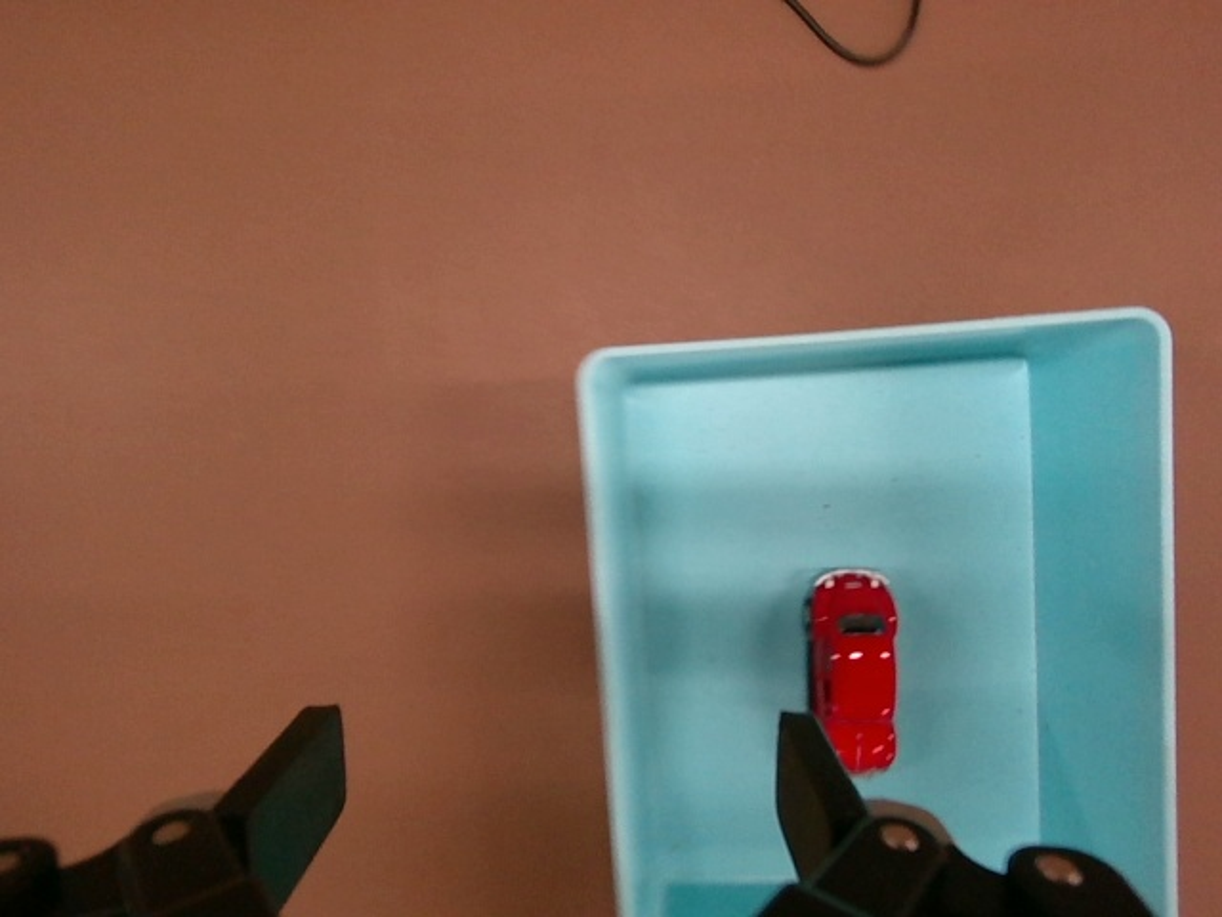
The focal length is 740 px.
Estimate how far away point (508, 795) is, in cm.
43.6
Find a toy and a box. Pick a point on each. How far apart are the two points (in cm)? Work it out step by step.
Toy: pixel (850, 602), depth: about 38.1 cm
Box: pixel (982, 463), depth: about 39.7 cm
Gap across the image: about 10.5 cm
Depth gap = 39.7 - 38.1 = 1.6 cm
Straight-line distance = sqrt(gap across the image^2 + depth gap^2) = sqrt(10.5^2 + 1.6^2) = 10.6 cm
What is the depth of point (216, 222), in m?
0.421
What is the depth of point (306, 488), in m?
0.430
